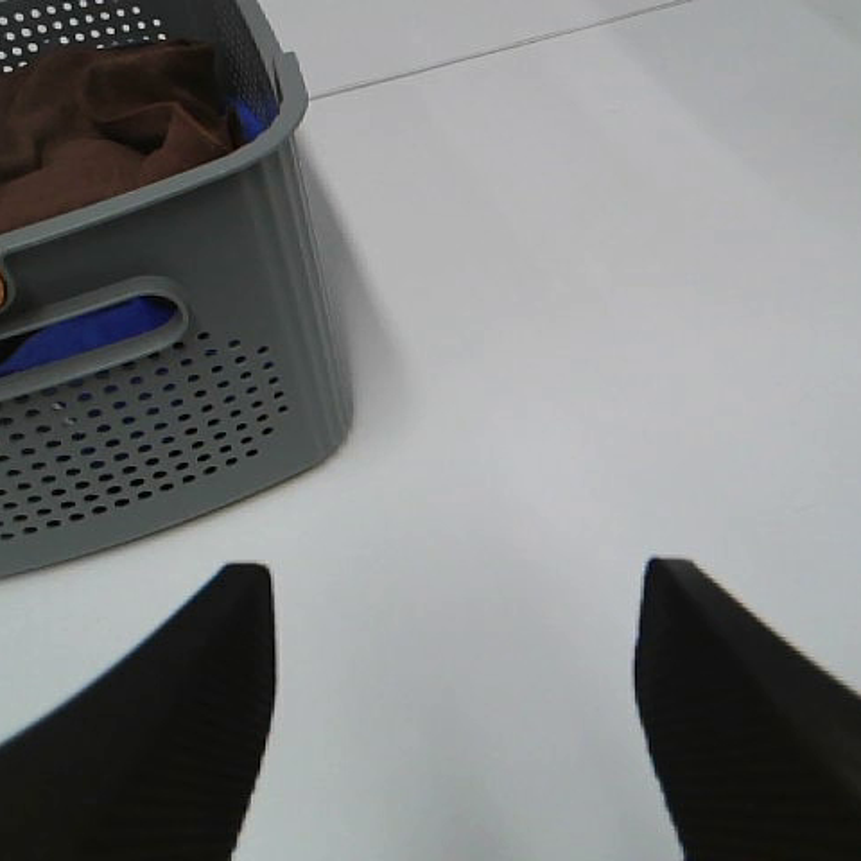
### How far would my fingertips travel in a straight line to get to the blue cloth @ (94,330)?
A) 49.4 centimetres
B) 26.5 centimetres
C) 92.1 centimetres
B)

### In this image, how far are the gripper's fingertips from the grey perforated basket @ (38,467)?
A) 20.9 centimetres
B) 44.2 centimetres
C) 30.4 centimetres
C)

